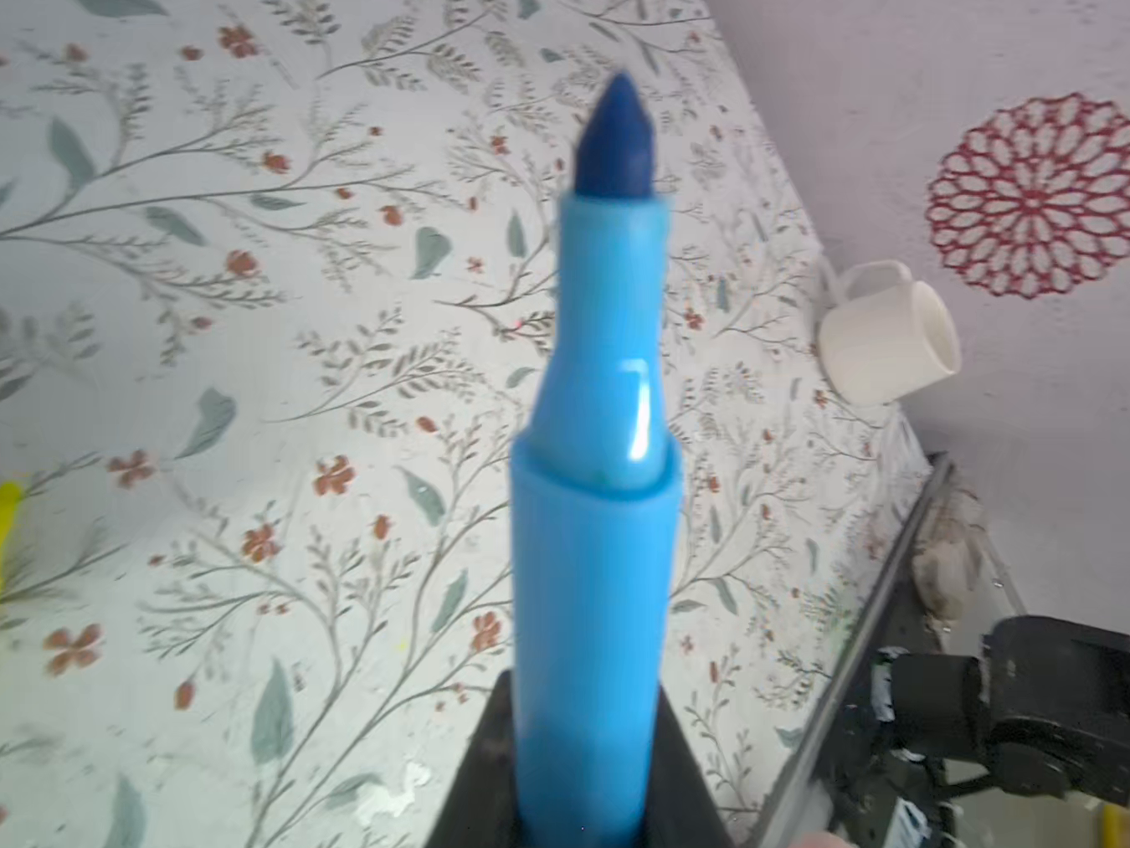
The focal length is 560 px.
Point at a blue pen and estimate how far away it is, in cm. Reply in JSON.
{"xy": [598, 482], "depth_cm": 5.0}
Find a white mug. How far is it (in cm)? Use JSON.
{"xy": [888, 336], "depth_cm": 47.3}
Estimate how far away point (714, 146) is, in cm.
49.3
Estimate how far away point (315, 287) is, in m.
0.25
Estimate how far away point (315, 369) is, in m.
0.24
